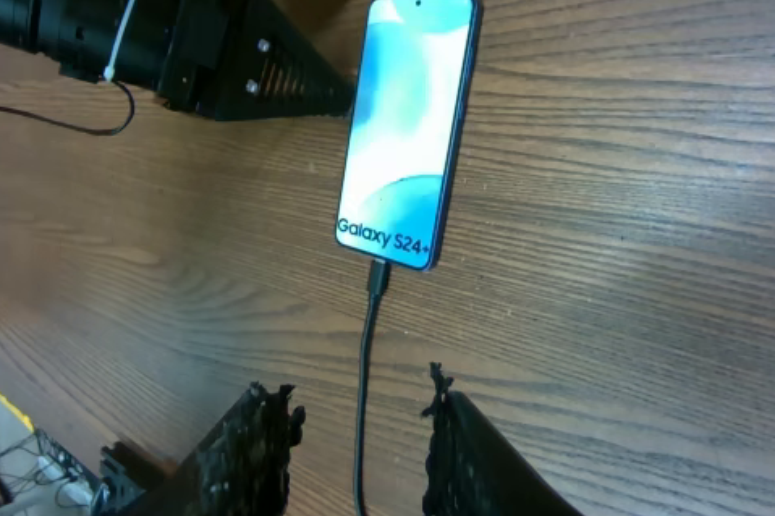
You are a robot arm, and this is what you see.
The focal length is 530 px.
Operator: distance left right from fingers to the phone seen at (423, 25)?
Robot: right by 3.1 centimetres
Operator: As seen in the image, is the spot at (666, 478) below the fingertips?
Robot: yes
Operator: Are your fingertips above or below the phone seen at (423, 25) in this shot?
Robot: below
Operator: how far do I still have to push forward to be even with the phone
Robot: 25.1 centimetres
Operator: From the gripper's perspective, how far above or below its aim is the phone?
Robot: up by 5.0 centimetres
